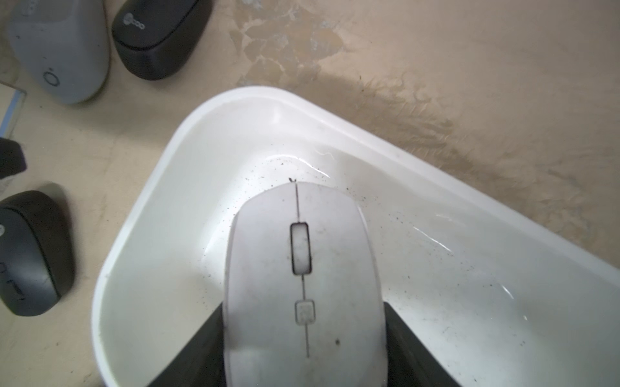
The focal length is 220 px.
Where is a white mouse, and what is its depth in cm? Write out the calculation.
Location: (304, 319)
Endpoints: (225, 284), (379, 284)
Size in the image = 379 - 225 = 154 px
True size ~ 5.5 cm
Depth = focal length * true size / size in the image = 220 * 5.5 / 154 = 7.9 cm
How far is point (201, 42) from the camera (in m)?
0.197
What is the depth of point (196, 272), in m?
0.177
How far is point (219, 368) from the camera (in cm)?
7.6
